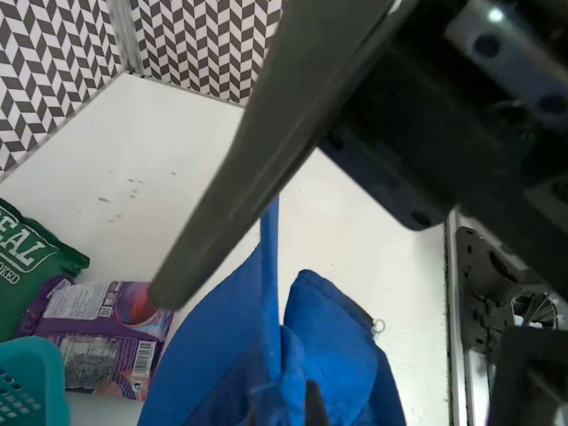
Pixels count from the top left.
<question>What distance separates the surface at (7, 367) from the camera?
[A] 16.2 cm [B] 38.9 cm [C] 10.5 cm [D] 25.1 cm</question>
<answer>[D]</answer>
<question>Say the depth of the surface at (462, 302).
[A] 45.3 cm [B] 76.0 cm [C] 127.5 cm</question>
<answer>[A]</answer>
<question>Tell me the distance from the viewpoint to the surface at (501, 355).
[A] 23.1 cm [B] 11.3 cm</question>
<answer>[B]</answer>
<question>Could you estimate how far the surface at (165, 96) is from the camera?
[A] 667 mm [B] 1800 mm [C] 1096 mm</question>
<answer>[A]</answer>
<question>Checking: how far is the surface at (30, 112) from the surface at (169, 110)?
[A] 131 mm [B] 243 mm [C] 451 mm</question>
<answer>[B]</answer>
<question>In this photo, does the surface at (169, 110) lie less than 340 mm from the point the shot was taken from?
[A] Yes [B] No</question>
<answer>[B]</answer>
